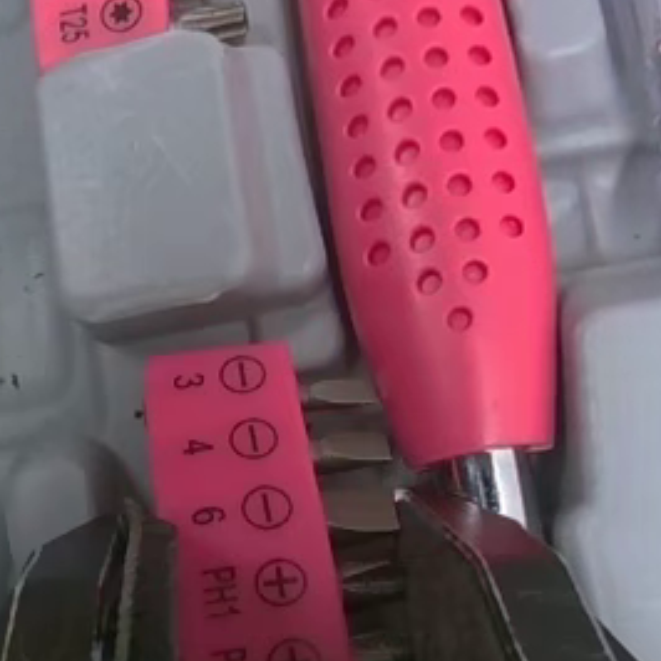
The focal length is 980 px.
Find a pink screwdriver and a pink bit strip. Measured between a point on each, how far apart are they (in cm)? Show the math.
Pink screwdriver: pixel (431, 162), depth ≈ 9.8 cm
Pink bit strip: pixel (257, 438), depth ≈ 9.5 cm
Gap in the image plane ≈ 3.3 cm
Depth gap = 9.8 − 9.5 = 0.3 cm
Total distance = √(gap in the image plane² + depth gap²) = √(3.3² + 0.3²) = 3.3 cm
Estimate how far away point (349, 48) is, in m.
0.104
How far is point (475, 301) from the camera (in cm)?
9.5
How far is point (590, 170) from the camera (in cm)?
10.2
